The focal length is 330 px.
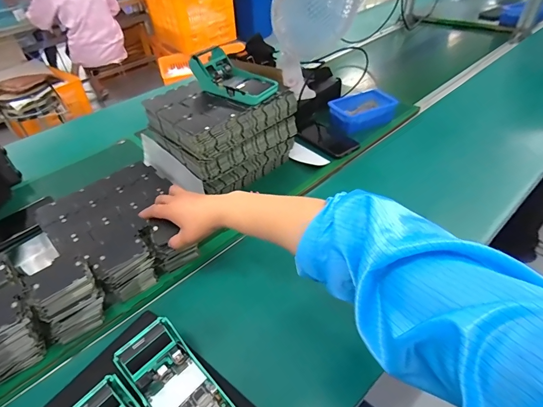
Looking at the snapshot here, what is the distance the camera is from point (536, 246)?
4.475 feet

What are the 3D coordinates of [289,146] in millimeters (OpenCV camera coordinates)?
(36, -124, 719)

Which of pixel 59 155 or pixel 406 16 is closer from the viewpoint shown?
pixel 59 155

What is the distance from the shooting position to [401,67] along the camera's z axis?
5.182 feet

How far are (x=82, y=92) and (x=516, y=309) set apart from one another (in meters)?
2.623

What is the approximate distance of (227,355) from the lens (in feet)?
1.731

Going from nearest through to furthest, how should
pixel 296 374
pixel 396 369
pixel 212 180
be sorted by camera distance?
pixel 396 369, pixel 296 374, pixel 212 180

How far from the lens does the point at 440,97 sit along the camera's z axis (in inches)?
40.33

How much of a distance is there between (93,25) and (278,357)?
226.0 cm

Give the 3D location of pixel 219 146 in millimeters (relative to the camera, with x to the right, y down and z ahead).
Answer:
(-90, -98, 555)

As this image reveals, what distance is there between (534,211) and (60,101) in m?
2.349

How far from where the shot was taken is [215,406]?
0.383 m

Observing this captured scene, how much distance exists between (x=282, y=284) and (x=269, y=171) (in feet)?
0.874

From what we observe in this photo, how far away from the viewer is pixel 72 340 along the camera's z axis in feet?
1.456

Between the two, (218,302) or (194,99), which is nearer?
(218,302)

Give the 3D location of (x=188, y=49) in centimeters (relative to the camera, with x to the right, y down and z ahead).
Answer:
(-62.3, -114.8, 238.1)

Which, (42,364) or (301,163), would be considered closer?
(42,364)

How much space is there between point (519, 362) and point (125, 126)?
132.9 centimetres

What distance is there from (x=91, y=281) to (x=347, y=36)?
2017mm

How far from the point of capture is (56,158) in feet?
3.281

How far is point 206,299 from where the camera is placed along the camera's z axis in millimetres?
548

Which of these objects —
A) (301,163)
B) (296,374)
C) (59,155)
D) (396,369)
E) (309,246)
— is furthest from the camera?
(59,155)

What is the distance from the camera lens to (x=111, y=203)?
23.78 inches
